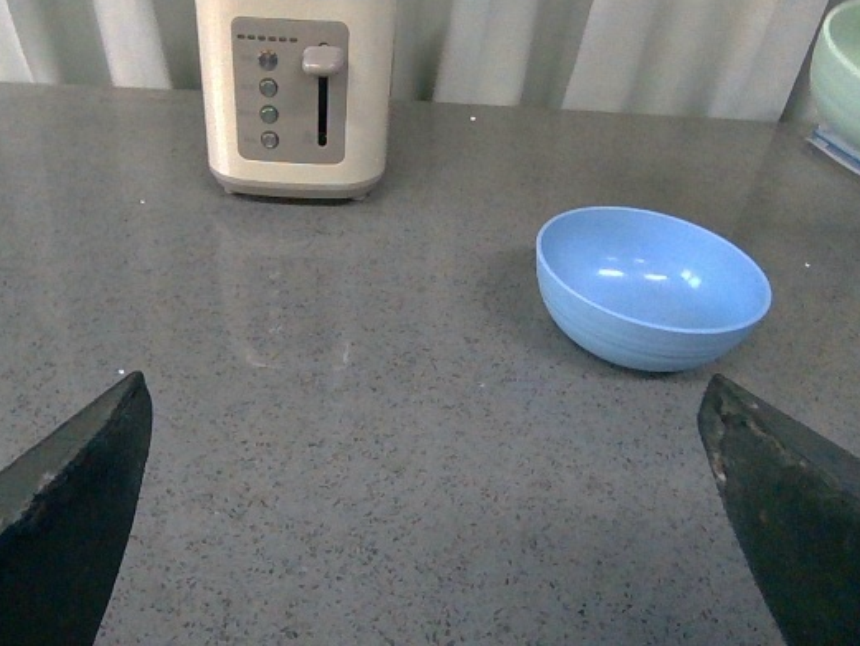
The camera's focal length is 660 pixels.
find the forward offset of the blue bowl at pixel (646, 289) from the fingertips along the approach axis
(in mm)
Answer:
294
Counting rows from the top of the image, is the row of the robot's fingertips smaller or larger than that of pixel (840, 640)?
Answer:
smaller
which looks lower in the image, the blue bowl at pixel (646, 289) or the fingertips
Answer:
the fingertips
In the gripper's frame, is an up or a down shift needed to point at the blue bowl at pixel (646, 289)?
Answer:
down
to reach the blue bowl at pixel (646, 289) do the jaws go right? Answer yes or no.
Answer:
yes
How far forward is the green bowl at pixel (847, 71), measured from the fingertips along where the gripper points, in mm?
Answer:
261
